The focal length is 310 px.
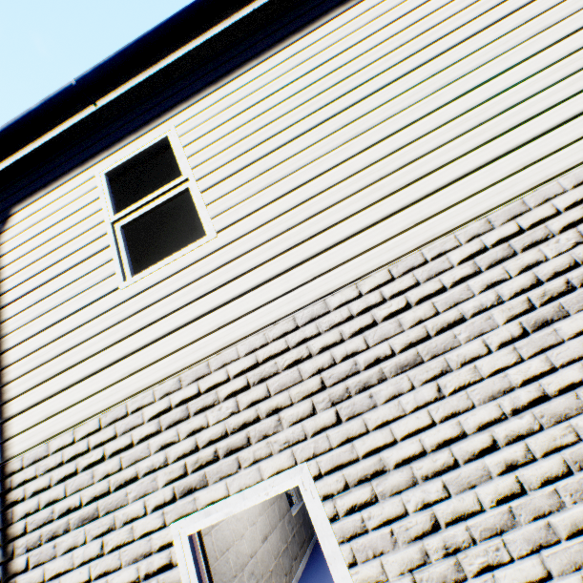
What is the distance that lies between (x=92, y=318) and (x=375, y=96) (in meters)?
3.25

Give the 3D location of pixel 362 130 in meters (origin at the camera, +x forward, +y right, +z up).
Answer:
(2.66, 0.62, 1.40)

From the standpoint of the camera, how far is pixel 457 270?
6.83ft

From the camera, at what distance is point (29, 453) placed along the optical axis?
2.54m

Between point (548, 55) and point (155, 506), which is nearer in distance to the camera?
point (155, 506)

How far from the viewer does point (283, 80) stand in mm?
3116

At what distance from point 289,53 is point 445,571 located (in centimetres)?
437

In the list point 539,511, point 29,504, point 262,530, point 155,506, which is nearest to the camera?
point 539,511

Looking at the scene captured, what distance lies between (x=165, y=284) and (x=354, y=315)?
1.67 metres

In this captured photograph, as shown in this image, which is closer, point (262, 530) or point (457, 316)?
point (457, 316)

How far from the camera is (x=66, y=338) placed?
2.82 m

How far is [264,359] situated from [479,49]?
3.15 m

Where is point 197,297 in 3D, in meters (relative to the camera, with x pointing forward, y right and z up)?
(2.58, -0.80, -0.05)

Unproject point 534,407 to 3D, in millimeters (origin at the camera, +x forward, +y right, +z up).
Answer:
(1731, 1399, -670)

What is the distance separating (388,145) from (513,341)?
176 centimetres

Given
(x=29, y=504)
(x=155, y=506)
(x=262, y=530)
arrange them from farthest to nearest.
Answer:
(x=262, y=530) > (x=29, y=504) > (x=155, y=506)

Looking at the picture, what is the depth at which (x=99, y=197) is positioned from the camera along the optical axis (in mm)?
3313

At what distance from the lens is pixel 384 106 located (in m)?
2.68

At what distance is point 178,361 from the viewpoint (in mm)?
2440

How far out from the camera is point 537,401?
1.74 m

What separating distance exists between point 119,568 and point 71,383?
1440 mm

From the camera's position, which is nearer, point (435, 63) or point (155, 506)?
point (155, 506)

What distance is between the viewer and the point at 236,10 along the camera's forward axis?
10.8 ft
